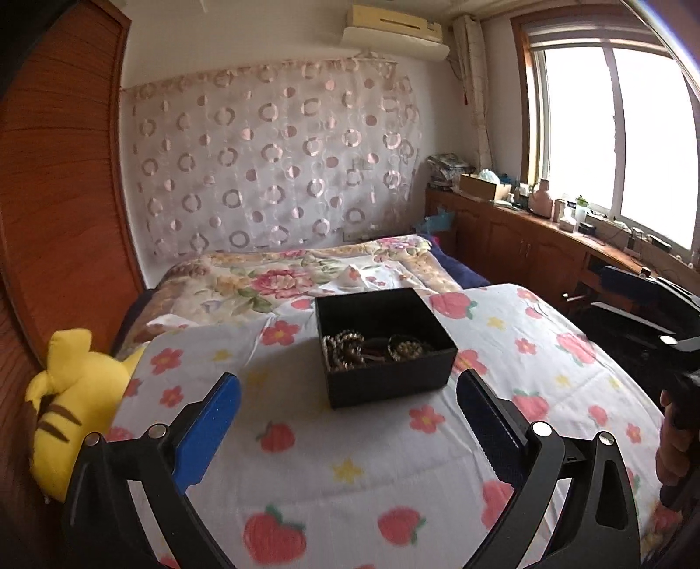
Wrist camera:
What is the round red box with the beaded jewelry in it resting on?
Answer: The box is actually black and square, and it rests on a white cloth with strawberries and flowers on it.
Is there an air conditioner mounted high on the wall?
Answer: Yes, there is.
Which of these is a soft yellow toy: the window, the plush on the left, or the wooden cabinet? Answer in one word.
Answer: Plush
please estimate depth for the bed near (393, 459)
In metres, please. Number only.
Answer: 0.20
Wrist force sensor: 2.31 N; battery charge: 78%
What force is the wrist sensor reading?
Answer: 2.31 N
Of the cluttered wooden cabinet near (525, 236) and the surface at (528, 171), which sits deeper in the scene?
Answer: surface at (528, 171)
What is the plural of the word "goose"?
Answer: The plural of "goose" is "geese".
